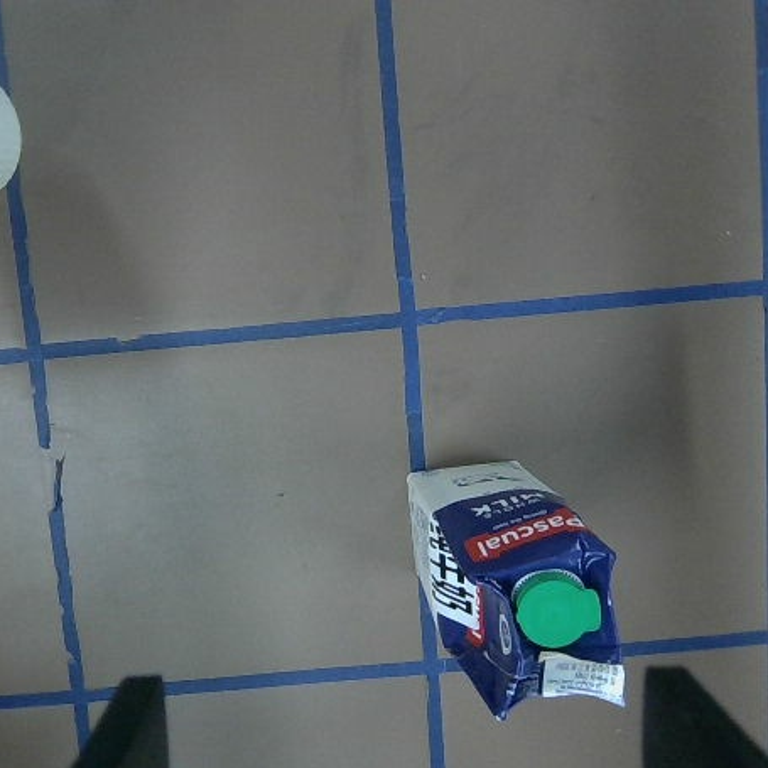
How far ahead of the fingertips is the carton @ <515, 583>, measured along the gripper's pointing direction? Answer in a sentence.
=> The fingertips would come level with the carton @ <515, 583> after a forward move of 18 cm.
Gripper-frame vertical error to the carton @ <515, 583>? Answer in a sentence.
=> The TCP, moving up or down in the tool frame to center on the carton @ <515, 583>, needs to go 4 cm down.
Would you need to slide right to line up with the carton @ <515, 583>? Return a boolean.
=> True
